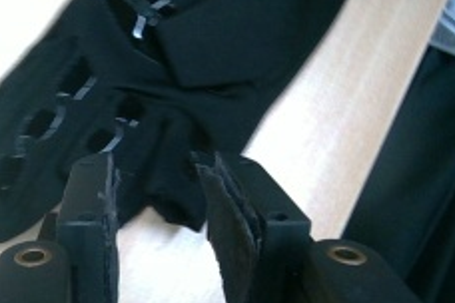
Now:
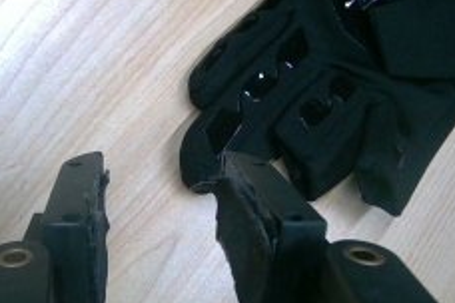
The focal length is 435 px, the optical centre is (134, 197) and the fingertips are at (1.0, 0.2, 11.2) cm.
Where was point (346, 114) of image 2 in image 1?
[138, 136]
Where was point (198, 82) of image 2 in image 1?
out of view
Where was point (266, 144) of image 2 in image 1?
[57, 182]
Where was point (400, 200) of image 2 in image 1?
[195, 218]
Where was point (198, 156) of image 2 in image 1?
out of view
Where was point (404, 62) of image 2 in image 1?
[197, 71]
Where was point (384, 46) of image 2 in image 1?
[174, 59]
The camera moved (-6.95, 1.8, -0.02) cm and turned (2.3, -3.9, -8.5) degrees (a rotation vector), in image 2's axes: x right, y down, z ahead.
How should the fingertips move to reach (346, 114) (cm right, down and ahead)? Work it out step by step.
In image 1: (138, 136)
Lens distortion: small
Corrected for the turn = (138, 136) rotated by (-2.3, 3.9, 8.5) degrees = (175, 157)
Shift in x = 175 - 346 = -171 px
Pixels from centre = 175 - 134 = 41 px
Depth = (focal length · move right - pixels from centre · move ahead) / shift = (435 · (-6.95) - 41 · (-0.02)) / (-171) = (-3023.25 - (-0.82)) / (-171) = -3022.43 / (-171) = 17.7 cm
Right of the camera = (x - centre x) · depth / focal length = (346 - 134) · 17.7 / 435 = 8.6 cm
Down from the camera = (y - centre y) · depth / focal length = (114 - 197) · 17.7 / 435 = -3.4 cm
From the fingertips = (right, down, depth) - fingertips = (8.6, -3.4, 17.7) - (1.0, 0.2, 11.2) = (7.6, -3.6, 6.5) cm
Between the fingers? no
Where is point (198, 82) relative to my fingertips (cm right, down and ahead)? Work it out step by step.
In image 1: out of view, so can't triangulate
Depth by eye ≈ 17.3 cm
Right of the camera = (x - centre x) · depth / focal length = (198 - 134) · 17.3 / 435 = 2.5 cm
Down from the camera = (y - centre y) · depth / focal length = (82 - 197) · 17.3 / 435 = -4.6 cm
From the fingertips = (right, down, depth) - fingertips = (2.5, -4.6, 17.3) - (1.0, 0.2, 11.2) = (1.5, -4.8, 6.1) cm
Between the fingers? no
